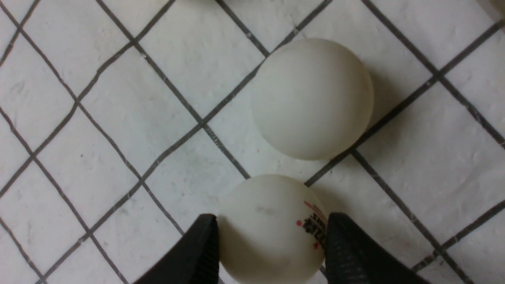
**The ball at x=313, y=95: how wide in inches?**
About 1.6 inches across.

